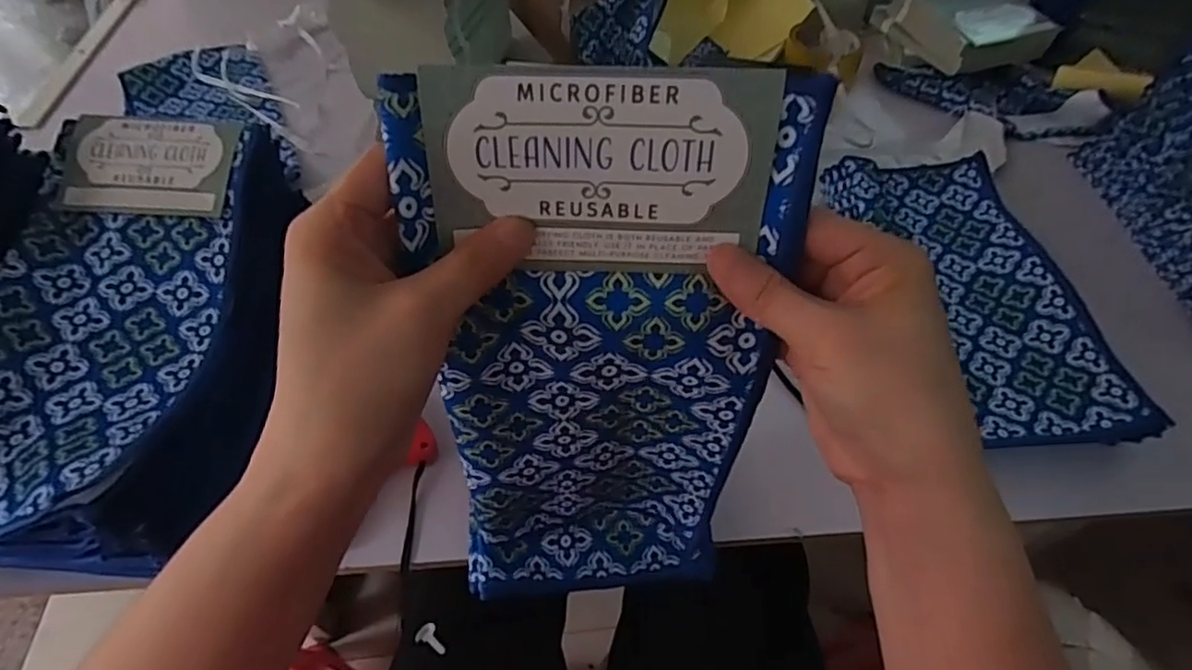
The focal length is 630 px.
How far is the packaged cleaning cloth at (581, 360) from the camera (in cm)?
30.2
